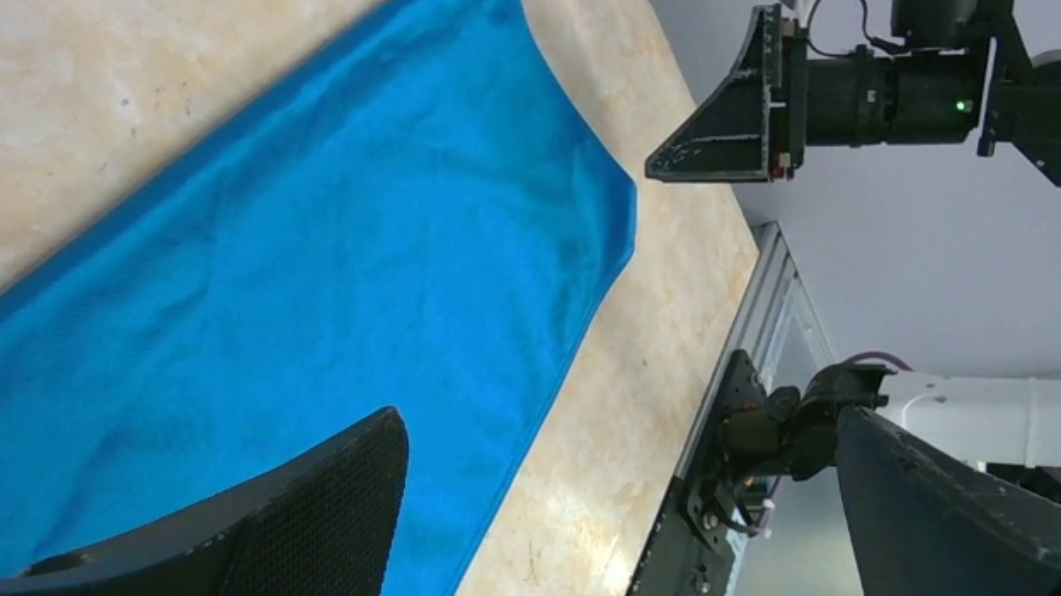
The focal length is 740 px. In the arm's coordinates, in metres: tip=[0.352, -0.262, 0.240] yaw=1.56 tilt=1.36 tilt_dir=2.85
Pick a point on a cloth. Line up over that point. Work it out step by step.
Cloth: pixel (367, 257)
Going straight down, the gripper lands at: (144, 500)
Error right in the image ≈ 0.078 m
Error up in the image ≈ 0.130 m
Image right, in the arm's axes = (cos(yaw), sin(yaw)) = (cos(1.56), sin(1.56)) = (0.011, 1.000)
Image up, in the arm's axes = (-sin(yaw), cos(yaw)) = (-1.000, 0.011)
Move = error right · image right + error up · image up = 0.078 · (0.011, 1.000) + 0.130 · (-1.000, 0.011) = (-0.129, 0.079) m
New position = tip + move = (0.352, -0.262) + (-0.129, 0.079) = (0.223, -0.183) m
Length of the move = √((-0.129)² + 0.079²) = 0.151 m
Lined up already (within 0.02 m)? 0.151 ≥ 0.02, so no
